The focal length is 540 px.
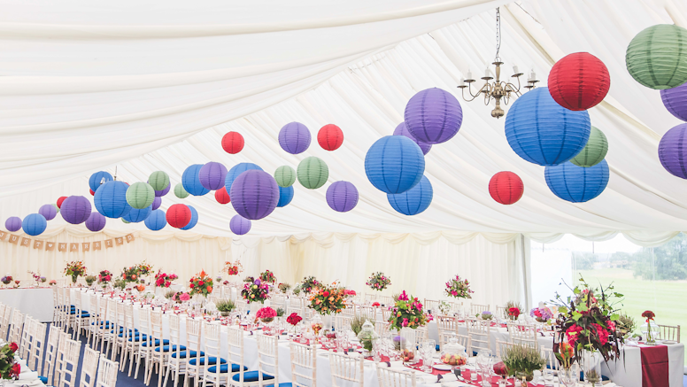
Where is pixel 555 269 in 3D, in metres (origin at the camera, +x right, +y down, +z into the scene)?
(4.49, 1.62, 11.69)

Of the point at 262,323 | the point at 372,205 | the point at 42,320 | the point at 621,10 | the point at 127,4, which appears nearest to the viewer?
the point at 127,4

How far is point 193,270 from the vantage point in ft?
60.9

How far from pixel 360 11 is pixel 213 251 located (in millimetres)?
17042

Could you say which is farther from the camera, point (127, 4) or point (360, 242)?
point (360, 242)

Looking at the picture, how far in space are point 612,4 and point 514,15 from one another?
3.85 feet

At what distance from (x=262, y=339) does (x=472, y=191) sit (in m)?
4.92

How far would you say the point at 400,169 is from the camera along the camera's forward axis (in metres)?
4.88

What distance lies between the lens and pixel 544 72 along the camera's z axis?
21.9 feet

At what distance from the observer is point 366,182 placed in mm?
10245

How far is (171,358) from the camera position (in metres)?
7.12

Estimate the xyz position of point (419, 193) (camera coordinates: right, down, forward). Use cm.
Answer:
(87, 0, 624)

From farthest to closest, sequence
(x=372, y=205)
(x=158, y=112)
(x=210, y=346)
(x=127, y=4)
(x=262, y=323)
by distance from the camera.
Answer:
(x=372, y=205) → (x=262, y=323) → (x=210, y=346) → (x=158, y=112) → (x=127, y=4)

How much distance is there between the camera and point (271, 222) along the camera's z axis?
1415 cm

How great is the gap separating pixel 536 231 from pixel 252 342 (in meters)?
6.42

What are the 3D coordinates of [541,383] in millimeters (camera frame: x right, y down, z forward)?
(1704, 1647, 4736)

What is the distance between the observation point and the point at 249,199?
5.60m

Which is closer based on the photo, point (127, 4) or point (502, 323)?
point (127, 4)

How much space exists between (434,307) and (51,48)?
947 centimetres

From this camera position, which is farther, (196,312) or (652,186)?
(196,312)

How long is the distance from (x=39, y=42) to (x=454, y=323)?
706 centimetres

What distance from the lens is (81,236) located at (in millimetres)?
16601

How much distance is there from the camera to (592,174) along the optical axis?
5.01m
